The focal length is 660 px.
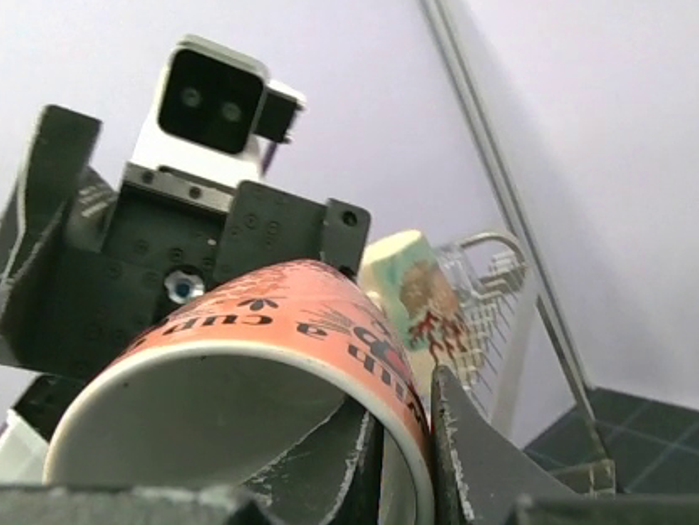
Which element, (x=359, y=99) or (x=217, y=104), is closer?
(x=217, y=104)

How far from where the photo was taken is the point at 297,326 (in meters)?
0.12

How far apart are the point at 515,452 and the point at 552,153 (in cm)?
93.0

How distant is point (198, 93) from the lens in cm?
31.0

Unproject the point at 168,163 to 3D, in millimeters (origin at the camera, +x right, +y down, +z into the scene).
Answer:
(-81, -44, 309)

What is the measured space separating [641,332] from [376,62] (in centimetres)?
57.2

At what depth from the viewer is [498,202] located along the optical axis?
1081mm

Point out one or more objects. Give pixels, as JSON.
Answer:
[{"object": "mug", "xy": [242, 389]}]

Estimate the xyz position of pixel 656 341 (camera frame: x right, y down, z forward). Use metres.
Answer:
(0.467, 0.120, 0.949)

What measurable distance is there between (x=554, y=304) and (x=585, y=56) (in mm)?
442

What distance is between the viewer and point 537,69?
913 millimetres

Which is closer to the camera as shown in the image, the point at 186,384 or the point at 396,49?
the point at 186,384

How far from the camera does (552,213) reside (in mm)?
1021

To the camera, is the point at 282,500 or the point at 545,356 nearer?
the point at 282,500

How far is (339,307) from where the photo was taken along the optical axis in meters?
0.14

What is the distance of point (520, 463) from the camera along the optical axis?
9.0 cm

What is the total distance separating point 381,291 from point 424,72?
1.755 feet

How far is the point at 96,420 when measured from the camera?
125 mm
